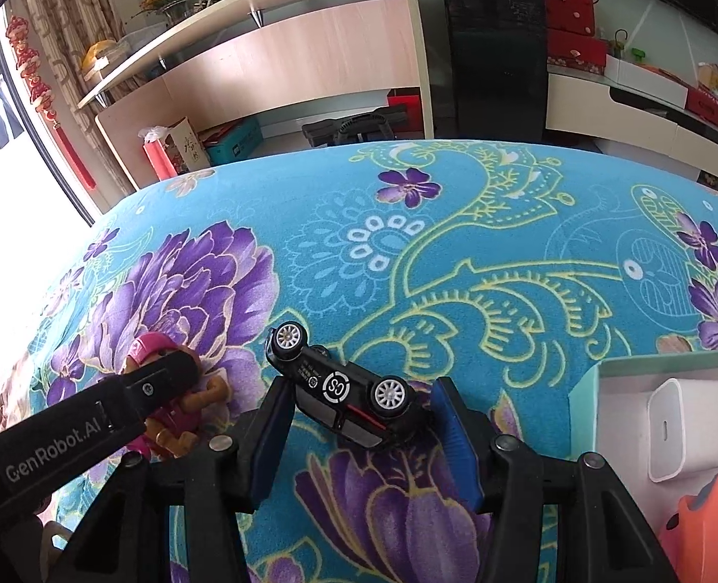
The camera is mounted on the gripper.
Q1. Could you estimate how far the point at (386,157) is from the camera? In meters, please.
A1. Approximately 0.230 meters.

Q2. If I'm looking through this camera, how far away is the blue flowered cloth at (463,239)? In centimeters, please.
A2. 16.6 centimeters.

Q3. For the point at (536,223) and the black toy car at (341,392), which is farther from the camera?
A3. Looks like the point at (536,223).

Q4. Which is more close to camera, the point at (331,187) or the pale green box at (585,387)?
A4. The pale green box at (585,387) sits closer.

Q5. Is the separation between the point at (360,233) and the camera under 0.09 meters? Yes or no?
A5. no

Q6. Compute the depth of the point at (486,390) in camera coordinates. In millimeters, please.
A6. Its depth is about 118 millimeters.

